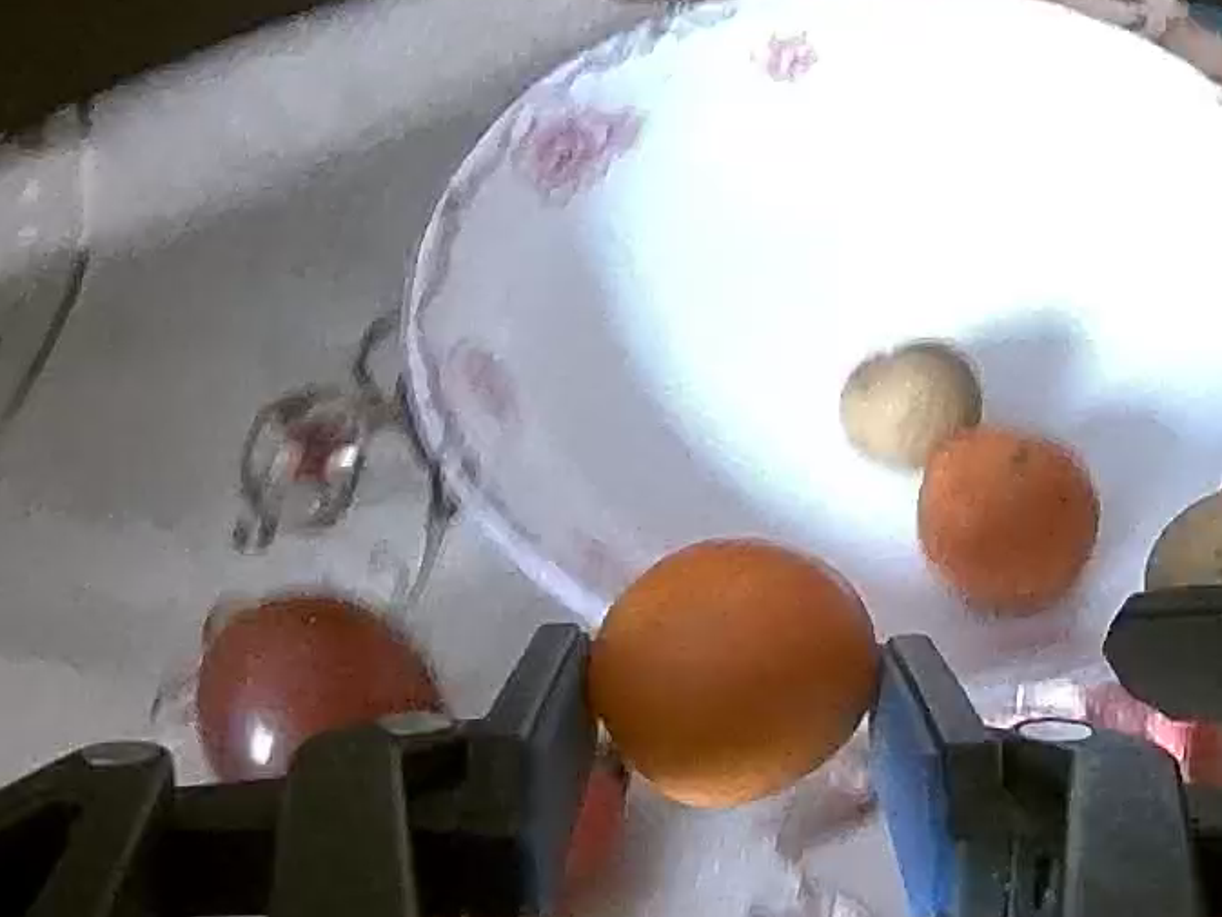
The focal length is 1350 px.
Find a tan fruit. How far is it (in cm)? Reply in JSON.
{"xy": [910, 400], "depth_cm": 22.1}
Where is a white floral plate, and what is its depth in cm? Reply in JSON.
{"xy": [1179, 124], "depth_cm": 26.9}
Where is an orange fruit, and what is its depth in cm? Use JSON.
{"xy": [734, 669], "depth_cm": 13.5}
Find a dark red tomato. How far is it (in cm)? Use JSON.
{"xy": [311, 681], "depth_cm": 18.1}
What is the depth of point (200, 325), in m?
0.274
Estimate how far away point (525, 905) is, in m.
0.103
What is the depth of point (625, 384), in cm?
25.1
